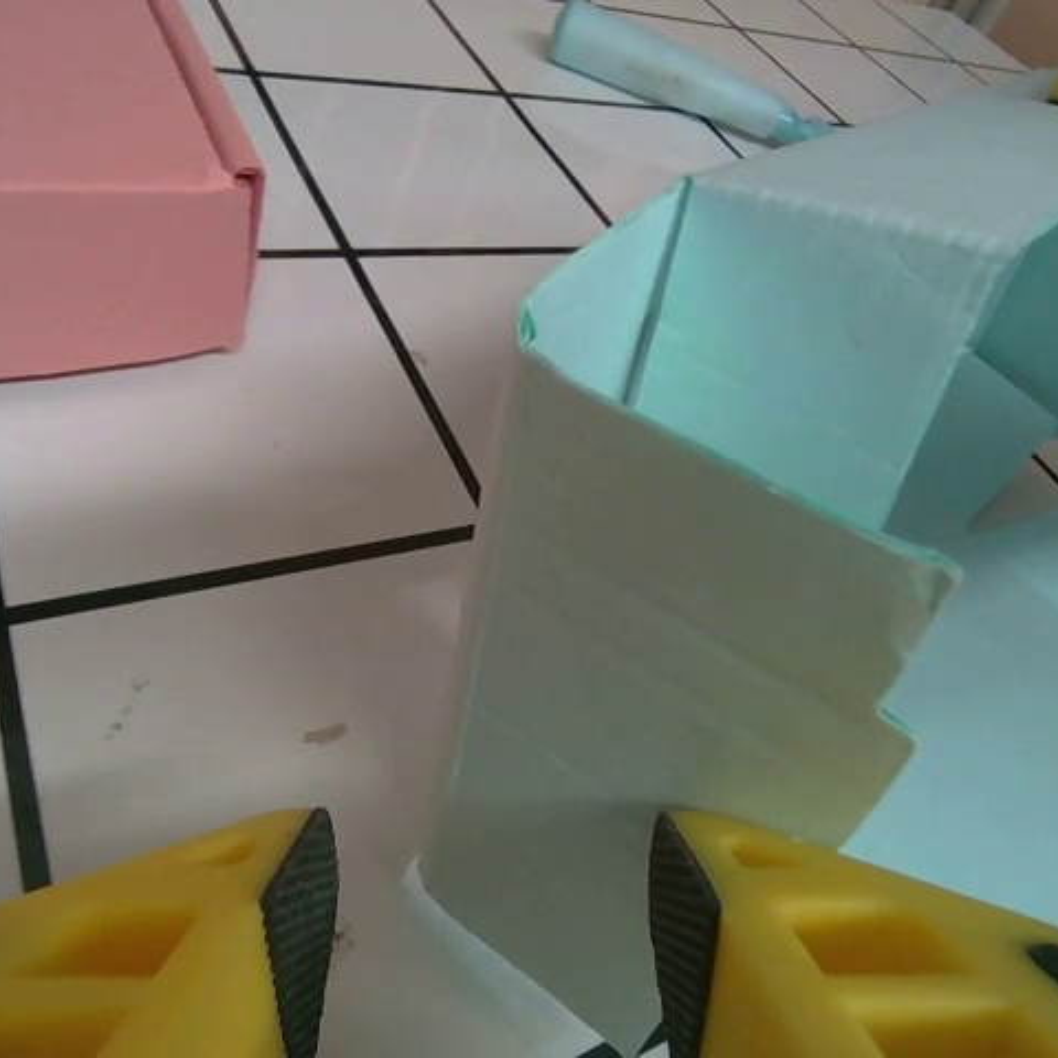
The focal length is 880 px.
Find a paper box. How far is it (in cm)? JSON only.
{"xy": [796, 369], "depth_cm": 10.4}
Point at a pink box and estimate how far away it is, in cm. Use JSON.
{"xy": [23, 186], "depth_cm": 15.4}
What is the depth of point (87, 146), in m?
0.166
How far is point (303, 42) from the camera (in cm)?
31.8
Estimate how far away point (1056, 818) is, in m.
0.189
